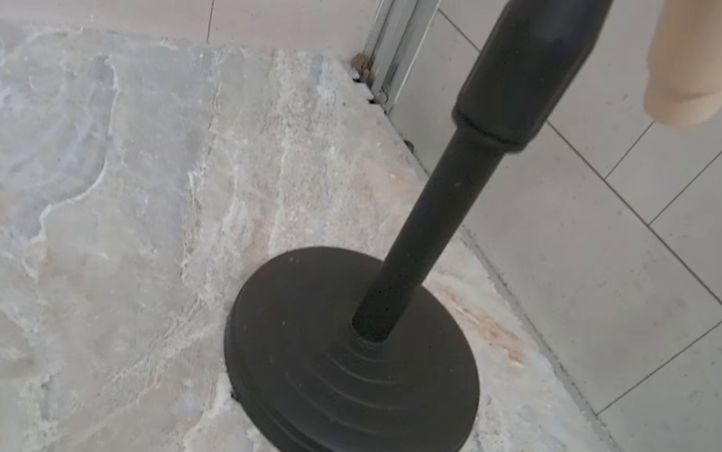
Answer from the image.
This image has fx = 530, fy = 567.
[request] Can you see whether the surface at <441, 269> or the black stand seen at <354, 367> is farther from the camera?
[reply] the surface at <441, 269>
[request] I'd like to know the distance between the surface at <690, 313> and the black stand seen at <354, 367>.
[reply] 17.5 cm
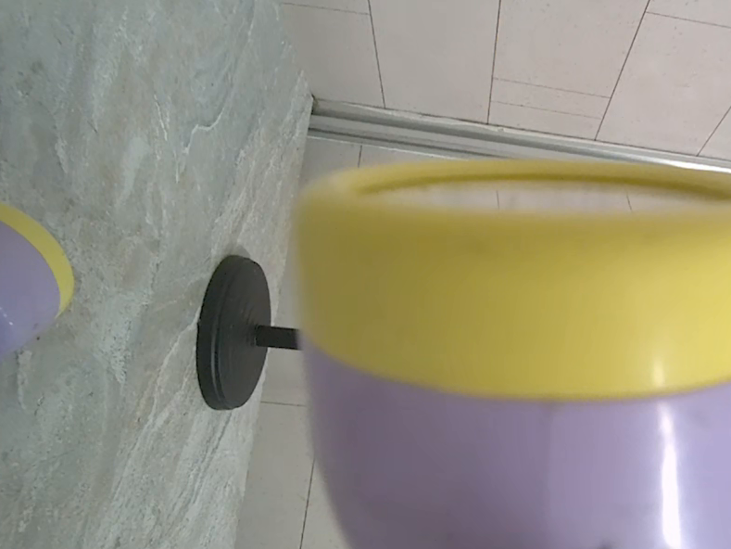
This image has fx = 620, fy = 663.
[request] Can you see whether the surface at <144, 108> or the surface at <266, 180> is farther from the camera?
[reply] the surface at <266, 180>
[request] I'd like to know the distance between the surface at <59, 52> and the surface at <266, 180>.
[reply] 27.0 cm
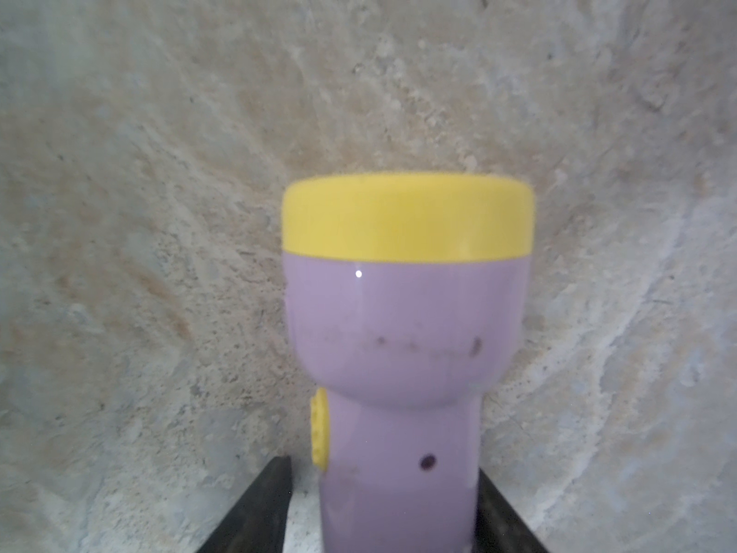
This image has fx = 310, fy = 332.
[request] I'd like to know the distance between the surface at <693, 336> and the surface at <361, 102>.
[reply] 11.4 cm
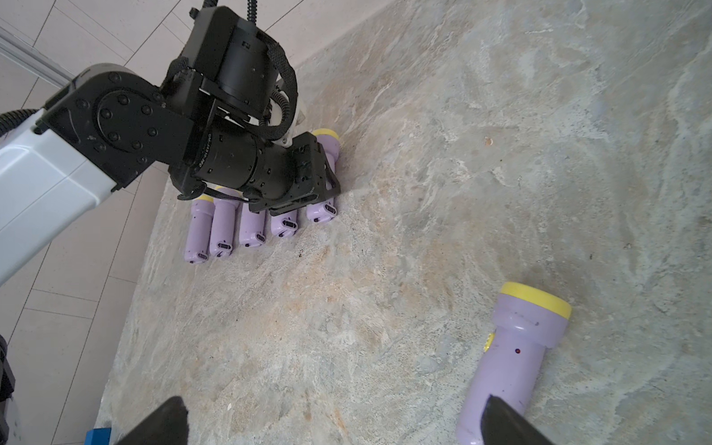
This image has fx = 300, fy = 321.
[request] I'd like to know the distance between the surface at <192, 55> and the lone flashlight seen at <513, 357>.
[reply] 33.0 cm
